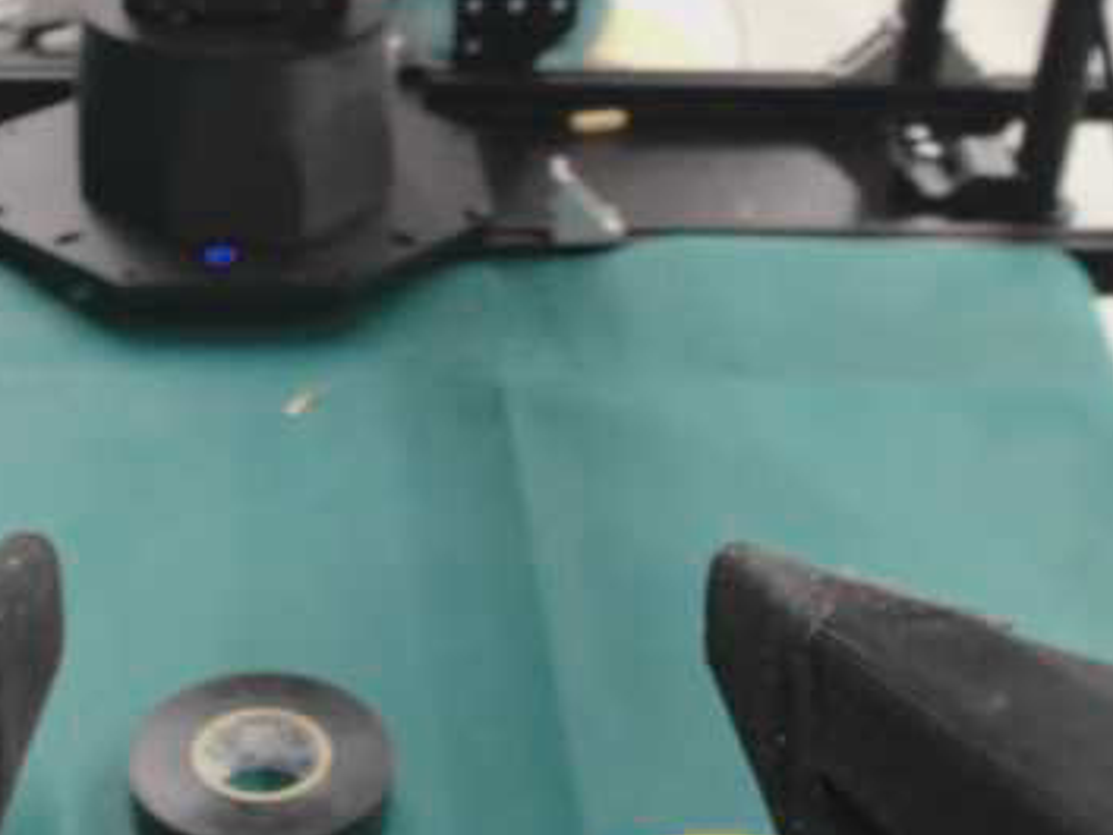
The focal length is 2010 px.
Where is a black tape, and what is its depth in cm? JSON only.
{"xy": [260, 773], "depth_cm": 55.1}
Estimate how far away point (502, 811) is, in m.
0.54
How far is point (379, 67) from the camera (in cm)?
78.3
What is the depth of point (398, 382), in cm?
73.7
